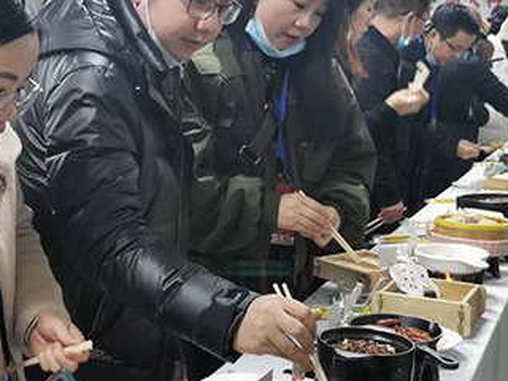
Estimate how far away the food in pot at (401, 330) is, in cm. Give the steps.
Edges: (381, 319), (431, 341)
True size ≈ 10.4 cm
Size in pixels = √((431 − 381)² + (341 − 319)²) = 55 px
Focal length ≈ 820 px
Depth = focal length × true size / size in pixels = 820 × 10.4 / 55 = 155.1 cm
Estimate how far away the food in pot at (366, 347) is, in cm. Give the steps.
Edges: (337, 345), (395, 349)
True size ≈ 9.9 cm
Size in pixels = √((395 − 337)² + (349 − 345)²) = 58 px
Depth = focal length × true size / size in pixels = 820 × 9.9 / 58 = 140.0 cm
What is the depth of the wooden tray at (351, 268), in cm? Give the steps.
Edges: (314, 266), (387, 273)
True size ≈ 18.0 cm
Size in pixels = √((387 − 314)² + (273 − 266)²) = 73 px
Depth = focal length × true size / size in pixels = 820 × 18.0 / 73 = 202.2 cm
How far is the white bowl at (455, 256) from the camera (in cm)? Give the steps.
Edges: (414, 256), (487, 260)
True size ≈ 18.6 cm
Size in pixels = √((487 − 414)² + (260 − 256)²) = 73 px
Depth = focal length × true size / size in pixels = 820 × 18.6 / 73 = 208.9 cm
